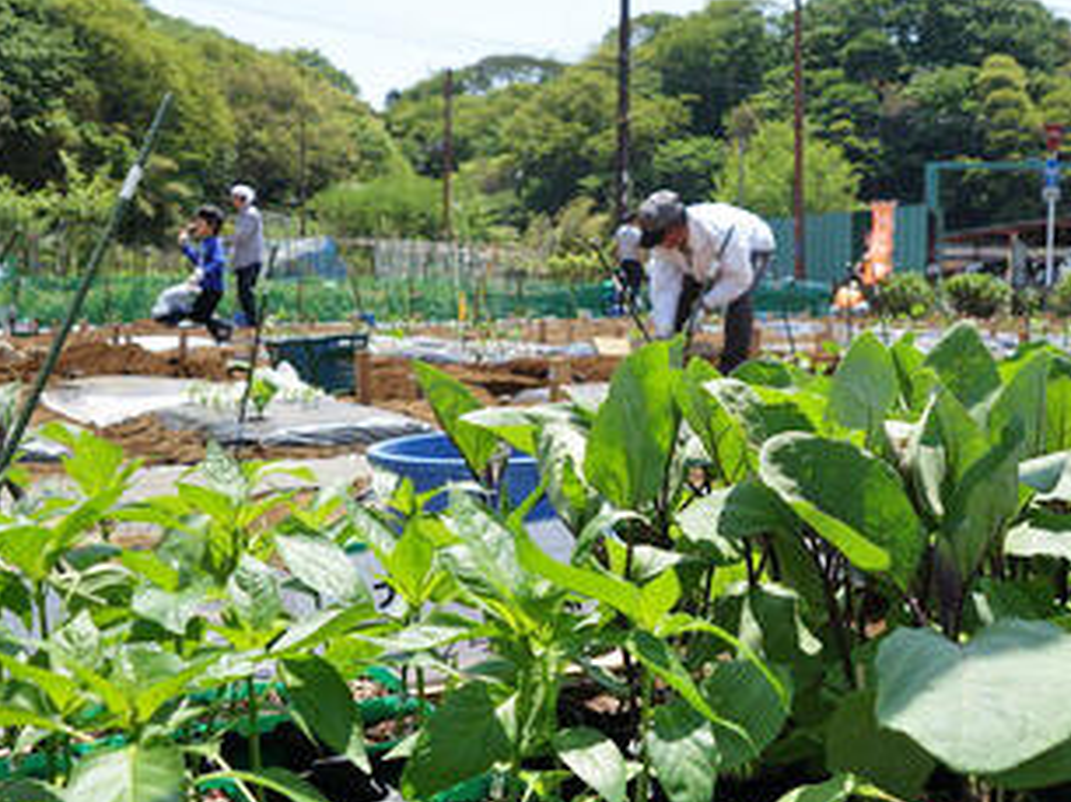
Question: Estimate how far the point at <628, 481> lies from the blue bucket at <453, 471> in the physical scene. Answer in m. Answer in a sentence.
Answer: It's about 1.34 metres.

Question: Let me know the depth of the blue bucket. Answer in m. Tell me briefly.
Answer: 3.09 metres.

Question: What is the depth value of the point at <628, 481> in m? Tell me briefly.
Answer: 1.80 metres or so.

